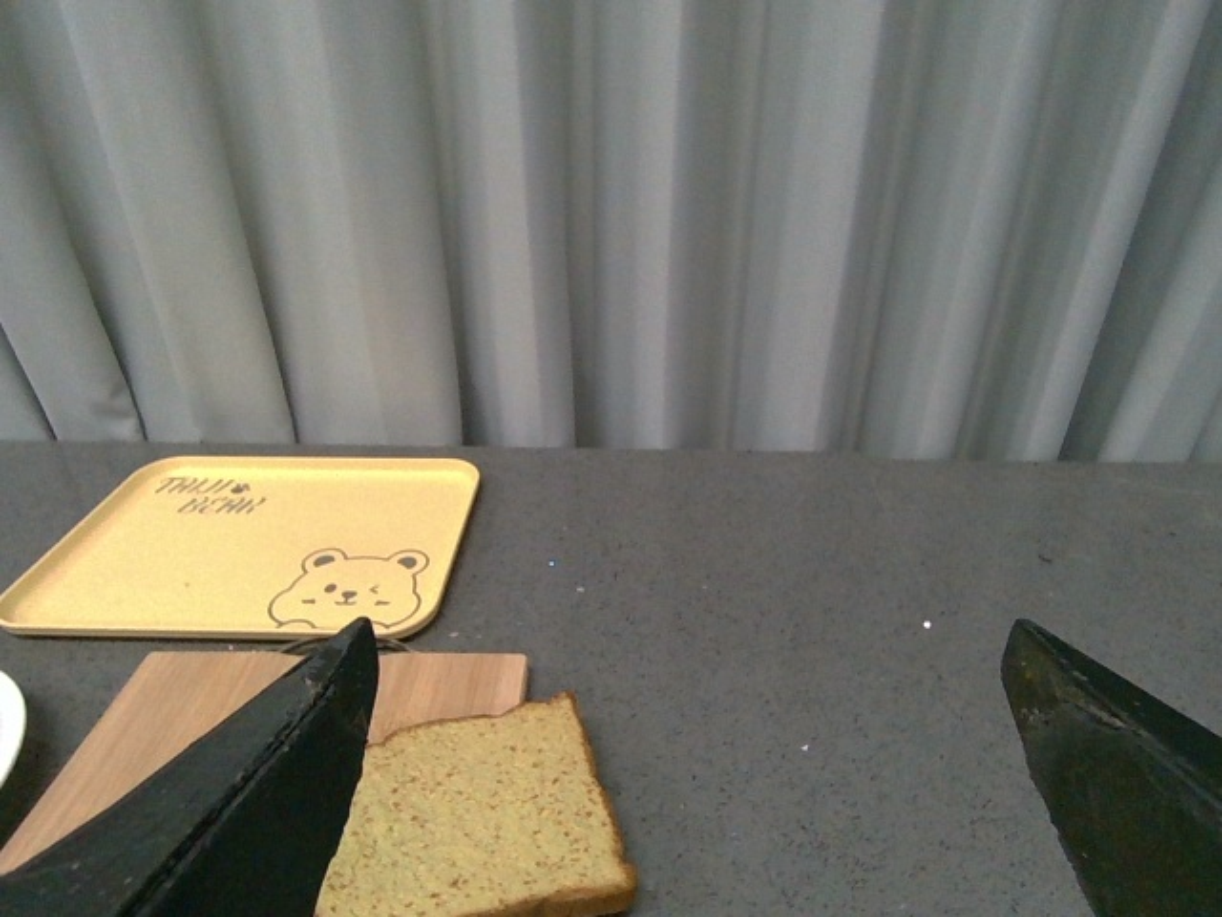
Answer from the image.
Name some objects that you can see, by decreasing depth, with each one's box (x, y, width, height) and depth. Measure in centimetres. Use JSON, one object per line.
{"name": "gray curtain", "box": [0, 0, 1222, 460], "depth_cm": 66.3}
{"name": "yellow bear tray", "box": [0, 457, 479, 183], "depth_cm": 59.7}
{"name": "wooden cutting board", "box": [0, 651, 527, 222], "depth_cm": 44.2}
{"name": "white plate", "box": [0, 671, 27, 114], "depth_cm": 42.4}
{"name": "brown bread slice", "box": [317, 693, 319, 224], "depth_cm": 36.7}

